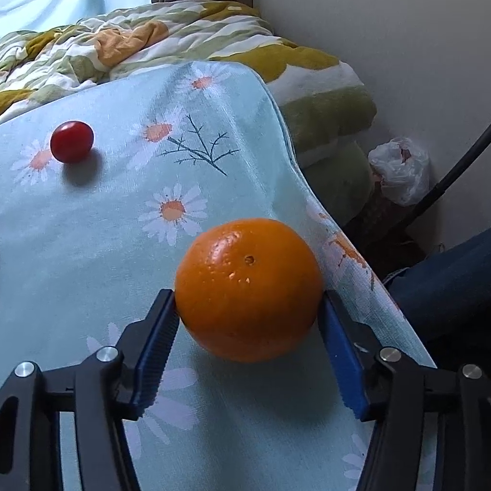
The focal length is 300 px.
(1) To increase the gap between the cherry tomato @ column 72, row 137 and the orange @ column 249, row 283 by moving only the cherry tomato @ column 72, row 137, do I sweep it right or left in the image?
Solution: Left
(2) Reading the image from its top edge downward, does the cherry tomato @ column 72, row 137 come after the orange @ column 249, row 283?
Solution: No
(3) Once the image is turned upside down by a half-turn rotation, is the cherry tomato @ column 72, row 137 on the right or left of the orange @ column 249, row 283?
Solution: Right
(4) If the photo were read like a map with north at the top, which of the orange @ column 249, row 283 or the cherry tomato @ column 72, row 137 would be further north?
Solution: The cherry tomato
(5) Towing the cherry tomato @ column 72, row 137 and the orange @ column 249, row 283 away from the lens together, is the orange @ column 249, row 283 the trailing one?
Solution: Yes
